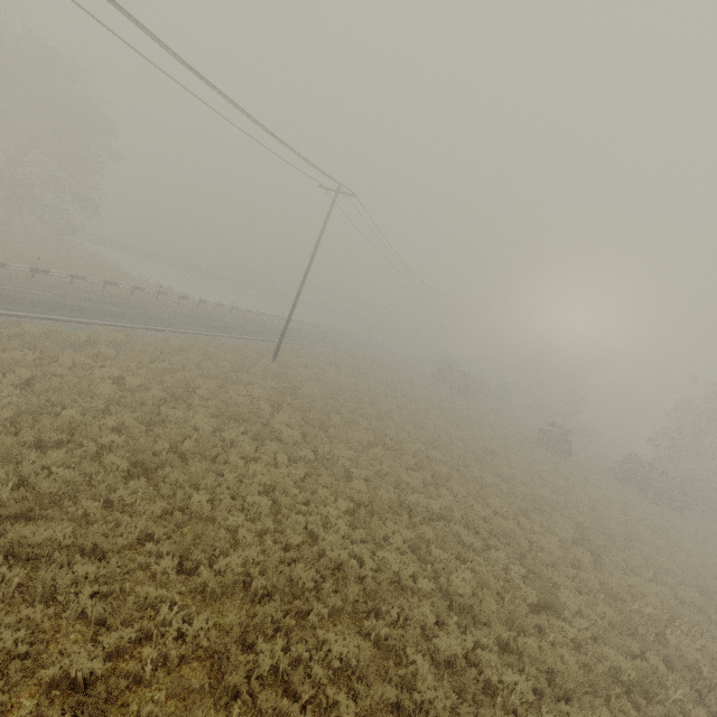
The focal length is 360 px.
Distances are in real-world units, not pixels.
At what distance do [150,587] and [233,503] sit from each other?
9.87 ft

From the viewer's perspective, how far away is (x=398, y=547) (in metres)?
10.3

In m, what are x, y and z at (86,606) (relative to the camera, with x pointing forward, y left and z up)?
(5.68, 4.31, -3.93)

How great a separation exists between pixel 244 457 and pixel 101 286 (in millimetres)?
22478

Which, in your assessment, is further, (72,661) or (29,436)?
(29,436)

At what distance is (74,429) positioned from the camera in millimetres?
10055

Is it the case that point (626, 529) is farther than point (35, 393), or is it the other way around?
point (626, 529)

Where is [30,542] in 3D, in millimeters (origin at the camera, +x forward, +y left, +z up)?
(6051, 5531, -3110)

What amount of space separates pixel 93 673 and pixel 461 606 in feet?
24.9

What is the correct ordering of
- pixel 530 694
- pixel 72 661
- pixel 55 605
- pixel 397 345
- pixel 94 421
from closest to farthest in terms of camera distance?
pixel 72 661, pixel 55 605, pixel 530 694, pixel 94 421, pixel 397 345

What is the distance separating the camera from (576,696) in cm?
742

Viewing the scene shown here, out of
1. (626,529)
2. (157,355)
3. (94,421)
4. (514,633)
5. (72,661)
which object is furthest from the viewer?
(626,529)

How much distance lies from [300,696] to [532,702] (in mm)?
5051

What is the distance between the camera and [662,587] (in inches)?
527

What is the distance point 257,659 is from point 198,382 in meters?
11.3

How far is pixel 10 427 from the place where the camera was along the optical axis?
883cm

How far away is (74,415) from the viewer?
389 inches

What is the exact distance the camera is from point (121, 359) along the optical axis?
49.8 ft

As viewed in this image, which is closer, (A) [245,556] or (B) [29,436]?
(A) [245,556]

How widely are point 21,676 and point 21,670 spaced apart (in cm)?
46

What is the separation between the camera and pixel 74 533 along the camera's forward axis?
23.1 feet

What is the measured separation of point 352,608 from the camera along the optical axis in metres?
7.59
